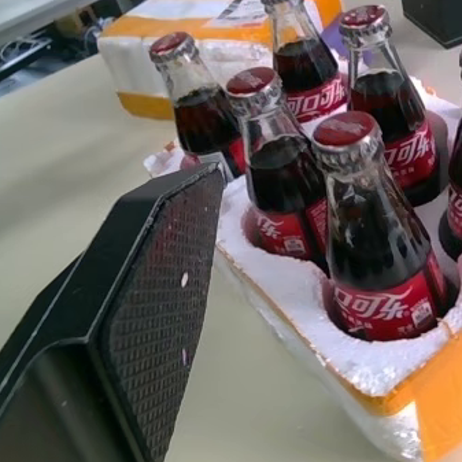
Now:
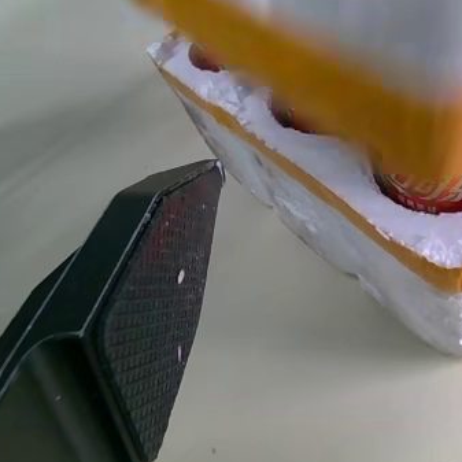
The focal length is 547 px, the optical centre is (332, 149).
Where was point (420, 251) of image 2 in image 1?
[350, 378]
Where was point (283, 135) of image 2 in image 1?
[250, 254]
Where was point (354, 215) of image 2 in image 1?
[302, 337]
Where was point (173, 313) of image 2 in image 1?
on the gripper
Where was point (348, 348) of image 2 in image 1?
[309, 452]
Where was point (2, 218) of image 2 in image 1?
[11, 305]
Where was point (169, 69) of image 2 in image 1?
hidden
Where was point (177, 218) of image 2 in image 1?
on the gripper
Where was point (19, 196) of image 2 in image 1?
[29, 284]
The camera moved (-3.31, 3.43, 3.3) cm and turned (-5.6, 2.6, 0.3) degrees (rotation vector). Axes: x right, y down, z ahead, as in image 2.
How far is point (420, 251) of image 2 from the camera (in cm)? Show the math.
Match in image 1: (350, 378)
Lens distortion: small
With the camera's turn undone = (350, 378) rotated by (5.6, -2.6, -0.3) degrees = (326, 317)
Parallax in x = 326 - 420 = -94 px
Pixels from centre = 326 - 332 = -6 px
Depth = (focal length * move right - pixels from centre * move ahead) / parallax = (547 * (-3.31) - (-6) * 3.3) / (-94) = (-1810.57 - (-19.8)) / (-94) = -1790.77 / (-94) = 19.1 cm
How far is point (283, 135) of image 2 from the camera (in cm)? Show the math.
Match in image 1: (250, 254)
Lens distortion: small
With the camera's turn undone = (250, 254) rotated by (5.6, -2.6, -0.3) degrees = (226, 200)
Parallax in y = 200 - 135 = 65 px
Pixels from centre = 200 - 149 = 51 px
Depth = (focal length * move down - pixels from centre * move ahead) / parallax = (547 * 3.43 - 51 * 3.3) / 65 = (1876.21 - 168.3) / 65 = 1707.91 / 65 = 26.3 cm
